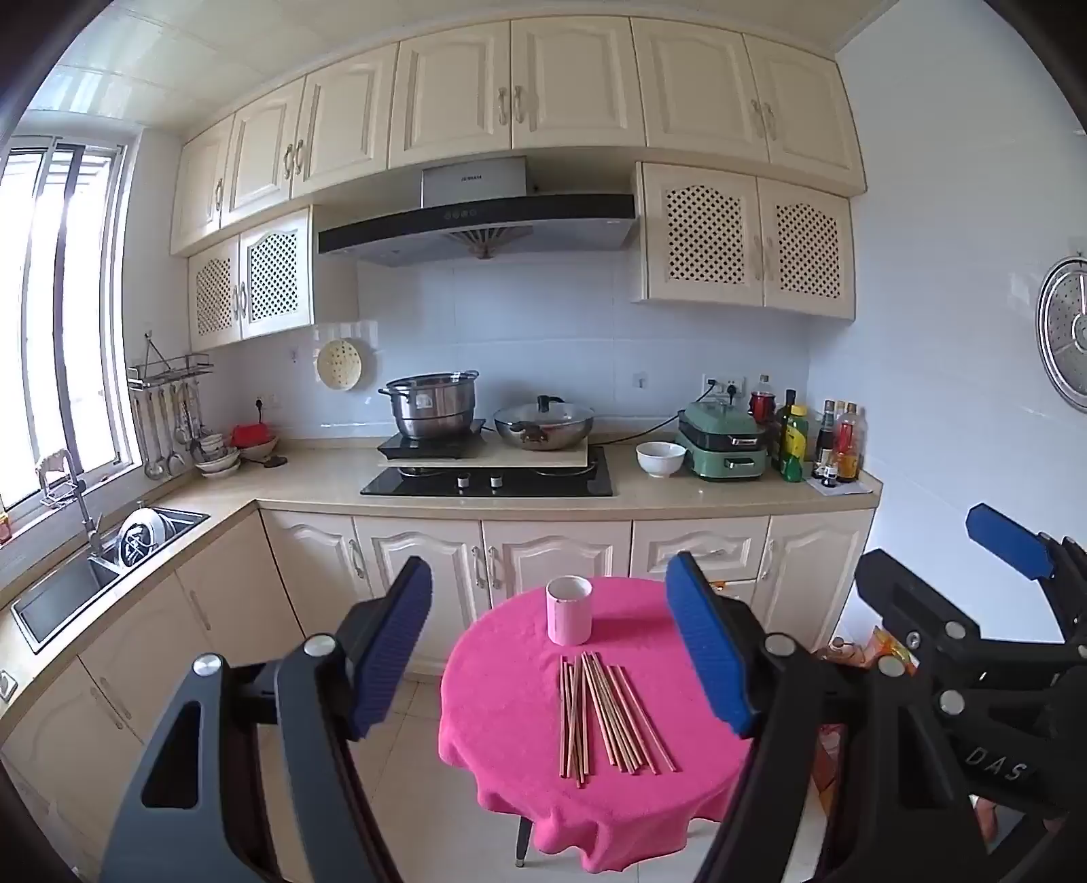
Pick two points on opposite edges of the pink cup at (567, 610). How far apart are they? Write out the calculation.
True size ≈ 7.8 cm
Edges: (547, 610), (591, 610)
Size in the image = 591 - 547 = 44 px
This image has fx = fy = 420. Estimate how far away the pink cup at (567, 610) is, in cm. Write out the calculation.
Distance = focal length * true size / size in the image = 420 * 7.8 / 44 = 74.5 cm
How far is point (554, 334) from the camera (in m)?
1.523
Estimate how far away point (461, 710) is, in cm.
56.2
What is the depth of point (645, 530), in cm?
109.6
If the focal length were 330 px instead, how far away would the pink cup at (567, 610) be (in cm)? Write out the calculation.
Distance = focal length * true size / size in the image = 330 * 7.8 / 44 = 58.5 cm
